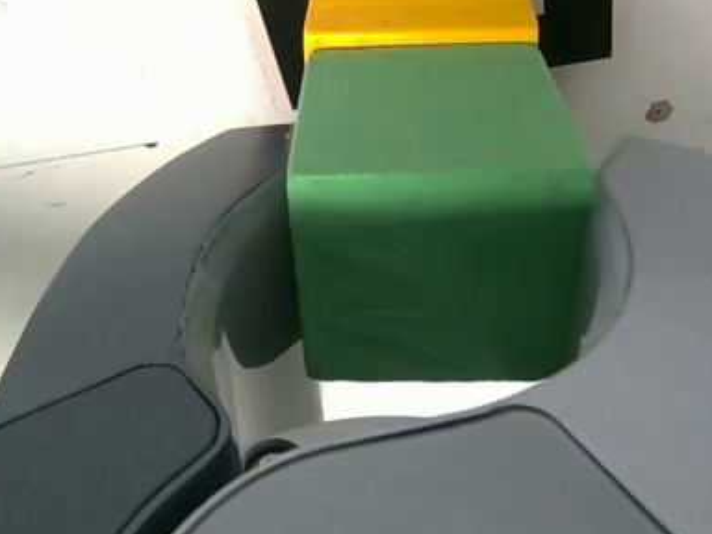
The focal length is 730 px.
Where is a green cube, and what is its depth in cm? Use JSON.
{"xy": [442, 188], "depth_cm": 9.1}
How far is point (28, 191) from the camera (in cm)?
27.2
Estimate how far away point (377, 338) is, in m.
0.10
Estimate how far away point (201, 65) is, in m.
0.23
